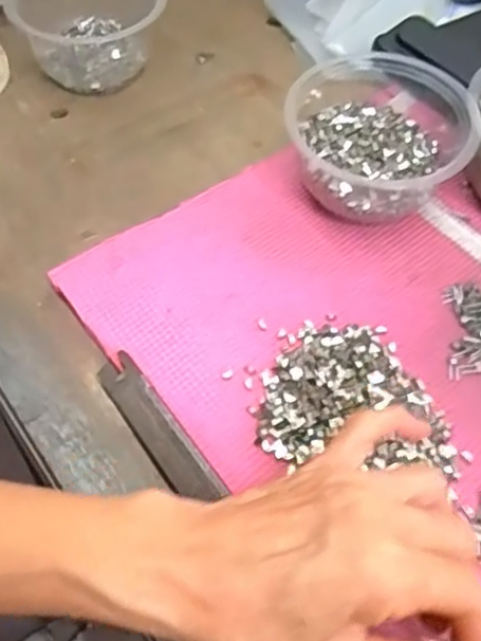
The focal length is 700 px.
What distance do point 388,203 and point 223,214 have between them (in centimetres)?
10.4

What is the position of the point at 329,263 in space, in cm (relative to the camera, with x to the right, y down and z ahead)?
(5.5, -3.5, 43.6)

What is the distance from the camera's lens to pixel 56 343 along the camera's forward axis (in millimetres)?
405

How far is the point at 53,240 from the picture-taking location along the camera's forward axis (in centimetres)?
44.7

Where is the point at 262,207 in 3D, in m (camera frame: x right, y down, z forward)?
(0.014, -0.074, 0.455)

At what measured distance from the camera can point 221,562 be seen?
261mm

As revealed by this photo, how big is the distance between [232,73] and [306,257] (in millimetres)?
193

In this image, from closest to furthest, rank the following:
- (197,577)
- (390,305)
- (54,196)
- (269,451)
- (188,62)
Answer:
(197,577) < (269,451) < (390,305) < (54,196) < (188,62)

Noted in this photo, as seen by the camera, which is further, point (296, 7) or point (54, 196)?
point (296, 7)

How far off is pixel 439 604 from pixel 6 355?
10.28 inches

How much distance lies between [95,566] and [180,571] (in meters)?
0.032

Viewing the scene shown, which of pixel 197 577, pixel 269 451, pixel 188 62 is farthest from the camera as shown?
pixel 188 62

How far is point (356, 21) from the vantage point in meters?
0.562

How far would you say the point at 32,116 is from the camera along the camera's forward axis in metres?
0.503

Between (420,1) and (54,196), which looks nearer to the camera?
(54,196)

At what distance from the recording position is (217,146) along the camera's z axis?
497 millimetres

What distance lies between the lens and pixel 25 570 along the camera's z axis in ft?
0.887

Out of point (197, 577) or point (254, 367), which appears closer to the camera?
point (197, 577)

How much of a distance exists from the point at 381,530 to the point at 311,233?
23.1cm

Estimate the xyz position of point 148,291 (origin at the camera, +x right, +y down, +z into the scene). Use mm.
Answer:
(-55, -17, 413)

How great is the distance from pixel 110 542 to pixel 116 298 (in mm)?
168

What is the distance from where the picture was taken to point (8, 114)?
1.649ft

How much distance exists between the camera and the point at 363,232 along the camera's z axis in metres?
0.450
